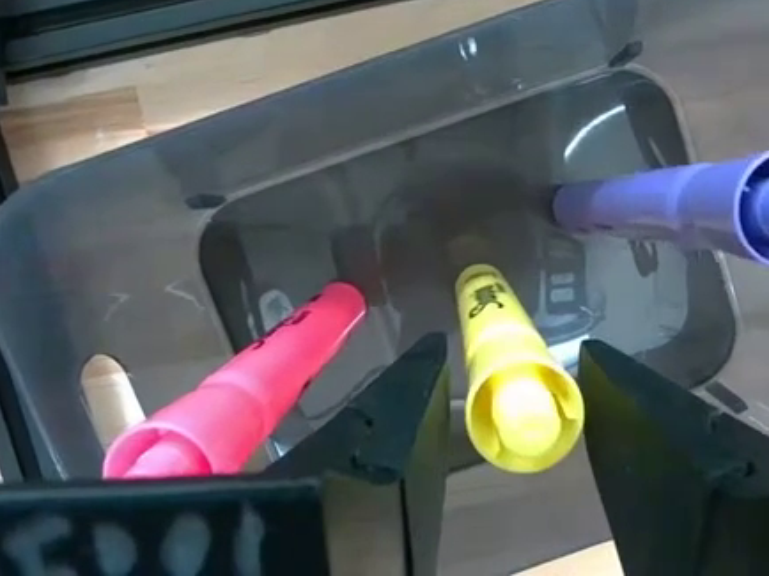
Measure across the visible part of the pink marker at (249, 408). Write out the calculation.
Real size: about 1.6 cm
Opposite edges: (220, 368), (270, 437)
Size in pixels = sqrt((270 - 220)^2 + (437 - 368)^2) = 85 px
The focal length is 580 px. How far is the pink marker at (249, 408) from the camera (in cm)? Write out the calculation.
Distance = focal length * real size / size in pixels = 580 * 1.6 / 85 = 10.9 cm
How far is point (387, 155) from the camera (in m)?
0.20
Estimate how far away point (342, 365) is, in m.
0.21
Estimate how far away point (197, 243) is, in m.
0.20
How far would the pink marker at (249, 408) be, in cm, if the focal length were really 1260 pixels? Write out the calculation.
Distance = focal length * real size / size in pixels = 1260 * 1.6 / 85 = 23.7 cm
